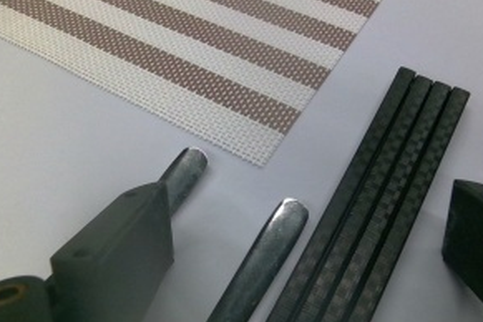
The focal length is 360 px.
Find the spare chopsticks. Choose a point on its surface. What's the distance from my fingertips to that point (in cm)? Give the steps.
Where the fingertips would meet: at (303, 199), depth ≈ 11.2 cm
Spare chopsticks: at (387, 186), depth ≈ 10.6 cm
Ahead = object depth - fingertip depth = 10.6 - 11.2 = -0.6 cm
Right of the fingertips ≈ 2.4 cm
Down from the fingertips ≈ -0.4 cm
Distance = √(ahead² + right² + down²) = √((-0.6)² + 2.4² + (-0.4)²) = 2.5 cm
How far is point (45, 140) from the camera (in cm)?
12.3
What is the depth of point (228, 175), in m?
0.12
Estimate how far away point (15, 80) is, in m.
0.14
